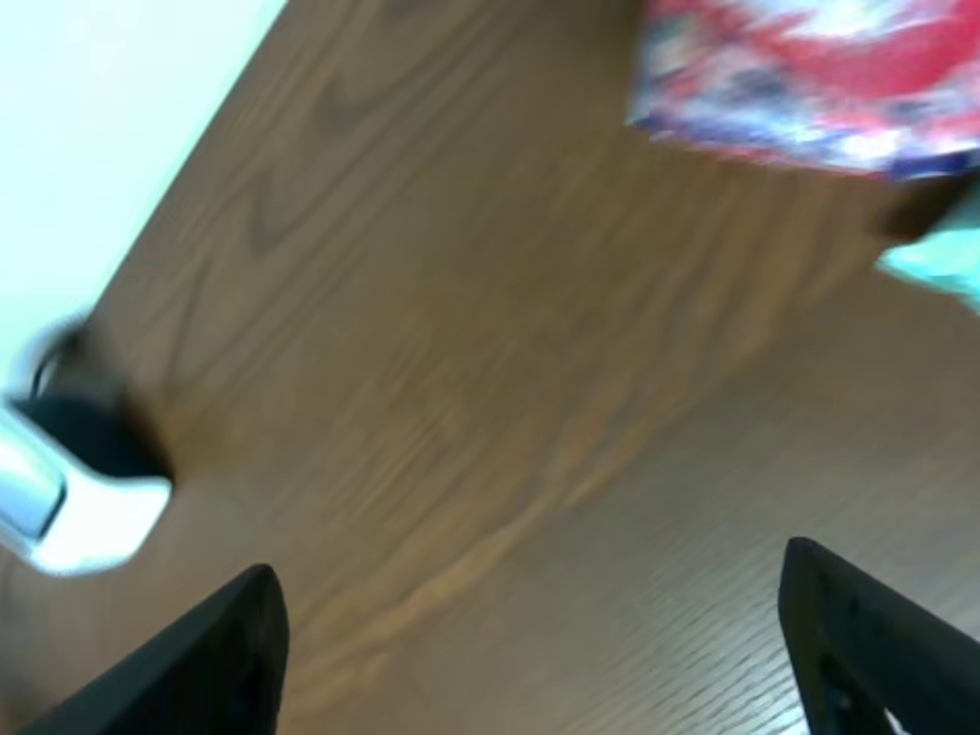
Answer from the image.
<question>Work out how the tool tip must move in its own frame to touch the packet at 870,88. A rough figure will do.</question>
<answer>right: 12 cm, then up: 6 cm, then forward: 18 cm</answer>
